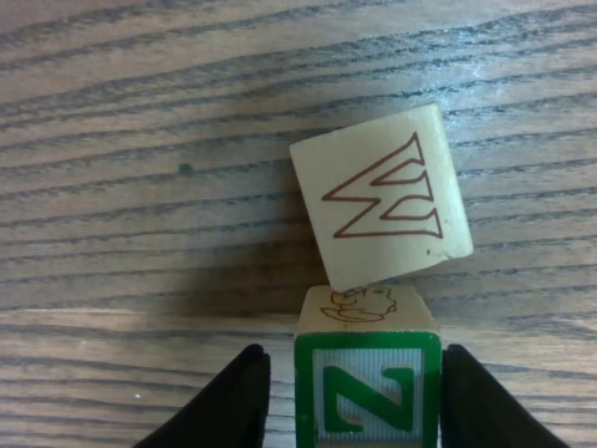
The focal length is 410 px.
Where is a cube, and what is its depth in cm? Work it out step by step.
Position in the image: (367, 342)
Edges: (295, 367), (439, 367)
Apparent size = 439 − 295 = 144 px
True size ≈ 2.8 cm
Distance = focal length × true size ÷ apparent size = 410 × 2.8 ÷ 144 = 8.0 cm
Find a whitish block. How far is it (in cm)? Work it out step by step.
Position in the image: (376, 169)
Edges: (362, 123), (405, 272)
Apparent size = √((405 − 362)² + (272 − 123)²) = 155 px
True size ≈ 3.0 cm
Distance = focal length × true size ÷ apparent size = 410 × 3.0 ÷ 155 = 7.9 cm
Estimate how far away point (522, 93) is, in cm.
10.2
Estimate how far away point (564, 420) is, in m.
0.12
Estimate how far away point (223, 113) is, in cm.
10.3
